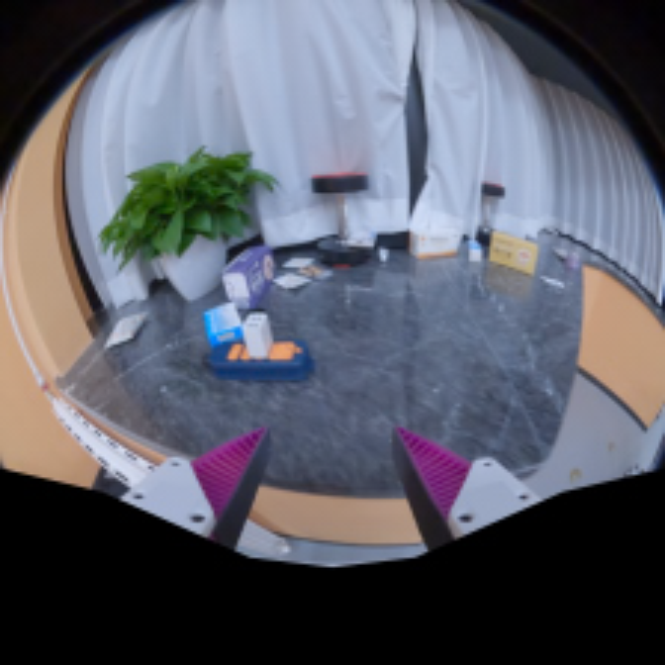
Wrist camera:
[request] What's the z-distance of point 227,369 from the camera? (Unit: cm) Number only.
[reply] 38.6
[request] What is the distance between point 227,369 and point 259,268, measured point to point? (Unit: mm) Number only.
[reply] 299
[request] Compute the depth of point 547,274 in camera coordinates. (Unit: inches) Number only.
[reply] 26.3
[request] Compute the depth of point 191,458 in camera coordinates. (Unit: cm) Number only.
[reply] 27.7
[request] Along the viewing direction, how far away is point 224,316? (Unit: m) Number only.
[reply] 0.509
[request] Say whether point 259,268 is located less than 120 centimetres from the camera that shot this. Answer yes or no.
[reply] yes
